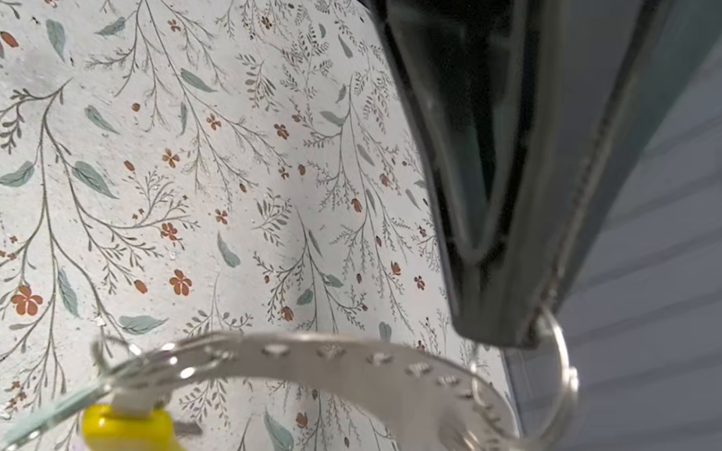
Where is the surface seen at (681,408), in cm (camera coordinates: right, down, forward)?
(32.8, 17.8, 55.0)

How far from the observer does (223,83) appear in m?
0.468

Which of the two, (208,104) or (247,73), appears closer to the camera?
(208,104)

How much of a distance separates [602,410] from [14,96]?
0.623 meters

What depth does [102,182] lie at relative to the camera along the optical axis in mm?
340

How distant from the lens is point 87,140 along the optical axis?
34.3 centimetres

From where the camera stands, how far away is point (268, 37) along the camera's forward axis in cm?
54.6

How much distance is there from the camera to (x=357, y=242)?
20.44 inches

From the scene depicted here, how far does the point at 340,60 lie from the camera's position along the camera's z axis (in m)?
0.644

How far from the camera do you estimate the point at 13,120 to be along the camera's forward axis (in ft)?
1.020

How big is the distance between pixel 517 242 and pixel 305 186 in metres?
0.422

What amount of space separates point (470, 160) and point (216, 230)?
321mm

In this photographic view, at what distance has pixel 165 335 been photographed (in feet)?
1.077

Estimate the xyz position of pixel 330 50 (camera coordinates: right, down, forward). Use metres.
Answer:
(-0.039, -0.194, 0.633)

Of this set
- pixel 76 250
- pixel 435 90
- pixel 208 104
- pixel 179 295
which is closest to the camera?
pixel 435 90

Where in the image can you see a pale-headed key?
(38, 430)

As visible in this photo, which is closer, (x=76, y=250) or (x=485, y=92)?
(x=485, y=92)

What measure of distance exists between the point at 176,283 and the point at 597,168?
31.7cm
